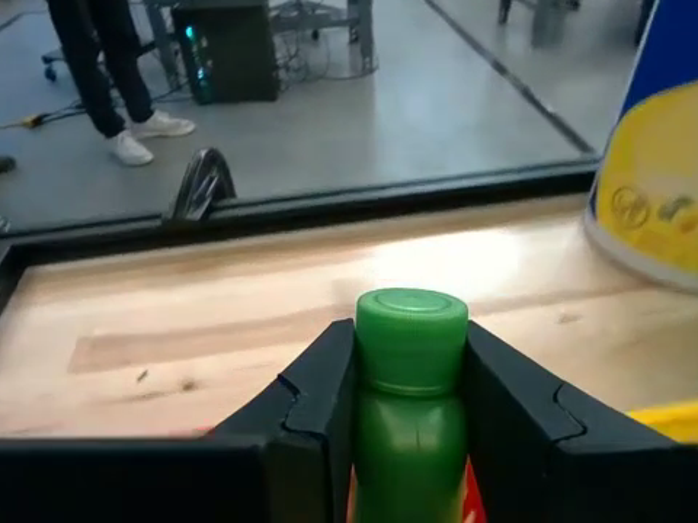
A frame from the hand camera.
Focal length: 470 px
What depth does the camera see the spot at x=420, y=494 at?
3 inches
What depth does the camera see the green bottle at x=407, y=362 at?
3 inches
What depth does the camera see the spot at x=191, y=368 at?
9 inches
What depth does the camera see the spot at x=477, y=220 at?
13 inches
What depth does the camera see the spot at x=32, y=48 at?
143 inches
